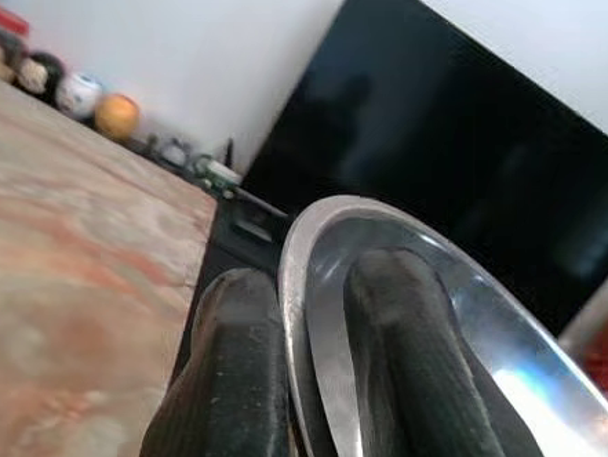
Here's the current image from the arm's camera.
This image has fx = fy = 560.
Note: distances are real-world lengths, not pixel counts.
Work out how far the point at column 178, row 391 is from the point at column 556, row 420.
Straight line: 196 mm.
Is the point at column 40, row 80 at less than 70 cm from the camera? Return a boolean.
false
